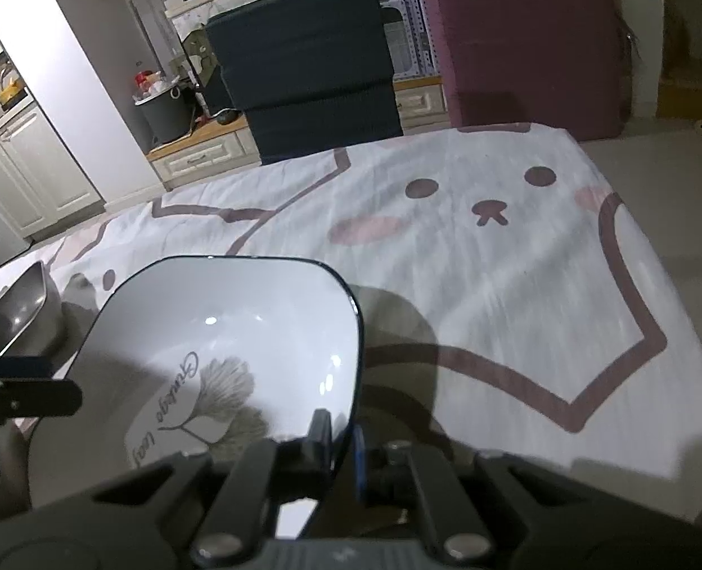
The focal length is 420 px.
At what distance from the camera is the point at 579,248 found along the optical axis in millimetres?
212

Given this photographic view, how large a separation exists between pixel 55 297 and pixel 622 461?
1.316 feet

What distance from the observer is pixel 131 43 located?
1746mm

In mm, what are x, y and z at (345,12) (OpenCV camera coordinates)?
(-9, -558, 719)

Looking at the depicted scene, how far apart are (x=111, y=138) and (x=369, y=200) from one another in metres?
2.093

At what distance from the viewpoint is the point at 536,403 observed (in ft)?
0.535

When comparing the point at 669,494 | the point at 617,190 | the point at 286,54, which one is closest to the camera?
the point at 669,494

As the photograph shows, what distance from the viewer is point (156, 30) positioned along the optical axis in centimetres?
177.5

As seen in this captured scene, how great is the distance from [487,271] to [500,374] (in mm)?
63

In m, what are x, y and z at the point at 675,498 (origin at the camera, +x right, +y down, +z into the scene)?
(0.133, 0.082, 0.114)

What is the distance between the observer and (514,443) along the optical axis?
0.154 metres

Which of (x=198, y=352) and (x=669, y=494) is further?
(x=198, y=352)

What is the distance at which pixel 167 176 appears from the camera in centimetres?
202.7

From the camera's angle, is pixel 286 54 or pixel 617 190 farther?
pixel 617 190

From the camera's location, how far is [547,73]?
1350mm

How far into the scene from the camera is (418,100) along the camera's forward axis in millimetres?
1679

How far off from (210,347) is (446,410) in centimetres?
12.2
